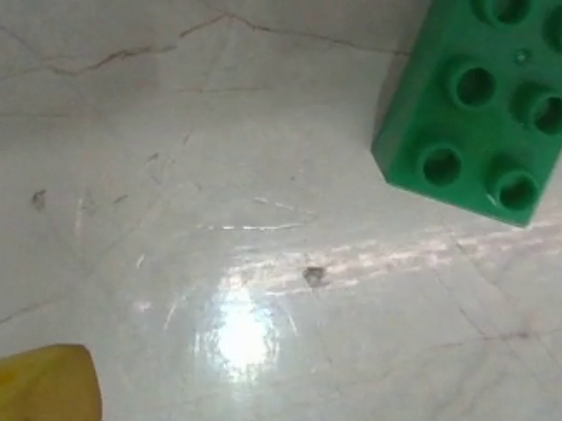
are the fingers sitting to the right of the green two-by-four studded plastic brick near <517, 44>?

No

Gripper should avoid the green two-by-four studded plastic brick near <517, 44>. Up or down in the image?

down

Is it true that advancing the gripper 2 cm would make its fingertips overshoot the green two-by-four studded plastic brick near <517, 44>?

No

